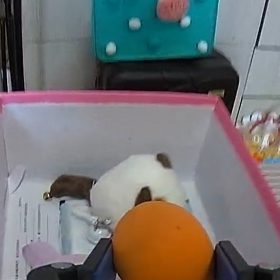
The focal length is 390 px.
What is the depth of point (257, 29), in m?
1.089
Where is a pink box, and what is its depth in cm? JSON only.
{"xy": [103, 97], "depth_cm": 32.3}
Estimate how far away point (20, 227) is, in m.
0.325
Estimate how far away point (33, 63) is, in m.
1.000
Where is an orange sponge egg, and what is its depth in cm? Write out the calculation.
Location: (162, 248)
Endpoints: (113, 252), (214, 249)
Apparent size = sqrt((214 - 113)^2 + (252 - 249)^2) = 101 px
Actual size: about 3.5 cm
Distance = focal length * actual size / apparent size = 390 * 3.5 / 101 = 13.5 cm
